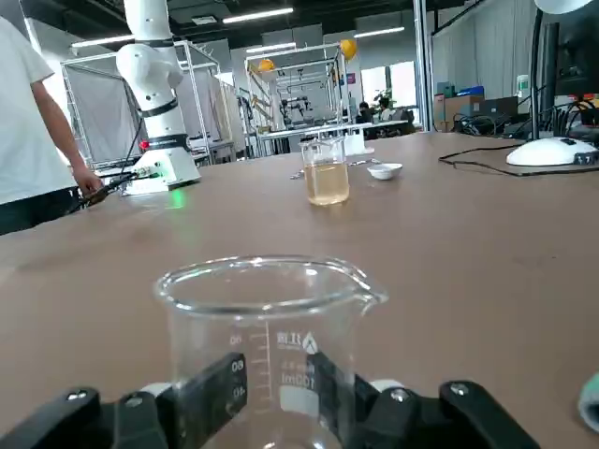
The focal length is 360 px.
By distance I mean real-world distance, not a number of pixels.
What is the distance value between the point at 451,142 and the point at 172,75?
871mm

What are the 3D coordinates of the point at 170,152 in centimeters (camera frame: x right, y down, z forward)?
(-37.9, -21.6, 105.4)

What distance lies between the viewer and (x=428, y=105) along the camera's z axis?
1.653m

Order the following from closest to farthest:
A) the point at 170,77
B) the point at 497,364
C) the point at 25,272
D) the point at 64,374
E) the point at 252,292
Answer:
the point at 252,292
the point at 497,364
the point at 64,374
the point at 25,272
the point at 170,77

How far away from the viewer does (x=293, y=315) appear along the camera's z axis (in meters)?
0.091

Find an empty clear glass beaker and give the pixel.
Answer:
(270, 341)

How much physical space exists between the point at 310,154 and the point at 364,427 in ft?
1.698

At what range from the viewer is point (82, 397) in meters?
0.098

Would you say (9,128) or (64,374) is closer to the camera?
(64,374)

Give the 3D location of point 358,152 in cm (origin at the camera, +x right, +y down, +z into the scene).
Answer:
(19.6, -25.0, 122.0)

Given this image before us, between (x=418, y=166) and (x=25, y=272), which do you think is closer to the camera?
(x=25, y=272)

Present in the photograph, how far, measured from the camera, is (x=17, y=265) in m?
0.499

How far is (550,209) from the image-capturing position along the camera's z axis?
1.324 feet

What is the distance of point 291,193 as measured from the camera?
0.729m

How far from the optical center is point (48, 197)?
1.203 meters

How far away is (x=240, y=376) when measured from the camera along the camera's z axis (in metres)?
0.093

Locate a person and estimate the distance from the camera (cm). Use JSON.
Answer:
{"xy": [29, 121], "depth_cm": 115.0}

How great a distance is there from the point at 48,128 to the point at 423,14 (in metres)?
1.549

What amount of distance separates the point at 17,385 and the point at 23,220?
1154 mm
